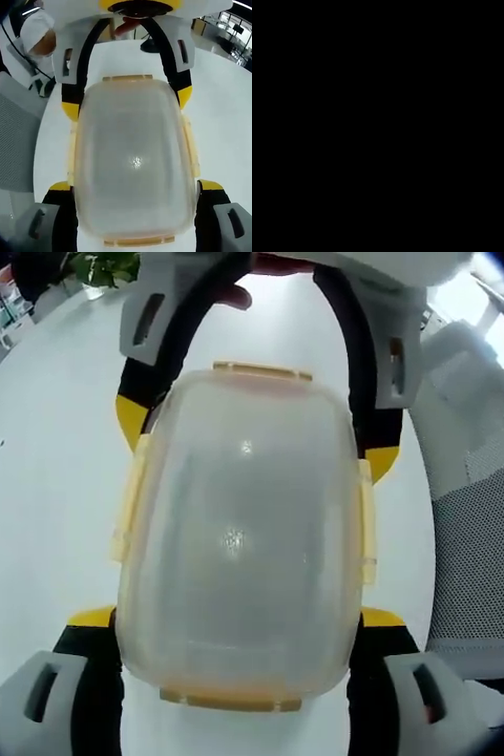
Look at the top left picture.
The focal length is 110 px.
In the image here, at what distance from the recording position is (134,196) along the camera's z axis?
84mm

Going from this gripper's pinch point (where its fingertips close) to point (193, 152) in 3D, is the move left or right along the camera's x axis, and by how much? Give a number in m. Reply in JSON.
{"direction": "right", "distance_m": 0.044}

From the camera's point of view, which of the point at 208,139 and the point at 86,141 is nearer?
the point at 86,141

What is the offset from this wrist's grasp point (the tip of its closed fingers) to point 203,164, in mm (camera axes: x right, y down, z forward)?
(105, 5, 20)

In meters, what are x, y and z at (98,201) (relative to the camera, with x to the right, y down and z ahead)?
(-0.026, 0.065, 0.079)

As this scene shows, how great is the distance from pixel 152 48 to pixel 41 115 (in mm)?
365

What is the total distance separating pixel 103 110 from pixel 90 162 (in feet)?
0.179

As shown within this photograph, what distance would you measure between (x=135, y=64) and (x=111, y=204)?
28.9 centimetres

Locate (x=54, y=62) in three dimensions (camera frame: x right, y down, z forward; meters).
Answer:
(-0.065, -0.056, 0.072)

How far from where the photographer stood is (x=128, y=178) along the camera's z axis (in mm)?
91

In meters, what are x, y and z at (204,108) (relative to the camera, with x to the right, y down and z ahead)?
(0.162, -0.037, 0.190)

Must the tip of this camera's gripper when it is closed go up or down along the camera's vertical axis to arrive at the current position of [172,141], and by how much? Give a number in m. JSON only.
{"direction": "up", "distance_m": 0.045}

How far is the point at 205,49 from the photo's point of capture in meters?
1.862

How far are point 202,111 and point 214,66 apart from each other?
10.33 inches

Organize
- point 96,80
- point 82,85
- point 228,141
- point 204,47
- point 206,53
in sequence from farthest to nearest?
point 204,47, point 206,53, point 96,80, point 228,141, point 82,85

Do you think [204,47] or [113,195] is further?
[204,47]

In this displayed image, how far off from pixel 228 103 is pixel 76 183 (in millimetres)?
352

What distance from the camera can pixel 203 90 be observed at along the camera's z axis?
21.1 centimetres

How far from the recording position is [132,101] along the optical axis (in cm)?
11.9

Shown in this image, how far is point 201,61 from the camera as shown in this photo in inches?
10.87

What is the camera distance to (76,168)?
3.62 inches

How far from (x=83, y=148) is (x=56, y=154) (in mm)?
112

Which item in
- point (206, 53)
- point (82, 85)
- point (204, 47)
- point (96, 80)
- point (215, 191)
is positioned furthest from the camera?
point (204, 47)

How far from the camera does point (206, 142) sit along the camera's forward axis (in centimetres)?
16.0

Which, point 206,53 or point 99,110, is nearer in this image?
point 99,110

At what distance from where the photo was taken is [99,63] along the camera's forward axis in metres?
0.271

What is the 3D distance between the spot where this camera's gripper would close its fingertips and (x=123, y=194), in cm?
4.8
